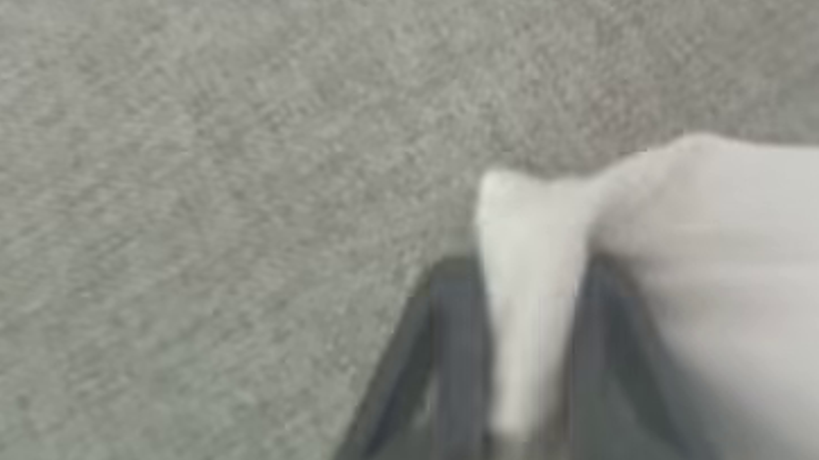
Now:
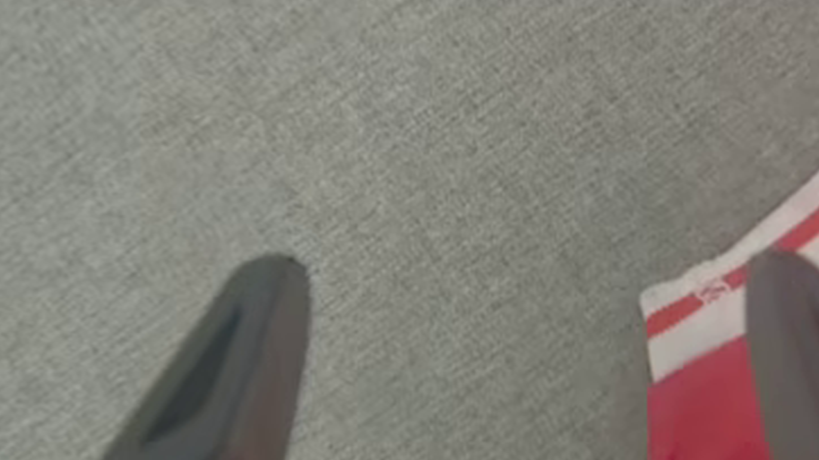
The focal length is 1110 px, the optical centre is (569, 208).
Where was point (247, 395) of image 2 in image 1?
on the gripper
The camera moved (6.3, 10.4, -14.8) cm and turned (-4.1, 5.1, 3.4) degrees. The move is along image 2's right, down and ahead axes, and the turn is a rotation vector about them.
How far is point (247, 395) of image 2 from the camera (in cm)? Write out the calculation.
Same point in image 1: it moves with the camera, so can't triangulate
Depth ≈ 8.6 cm
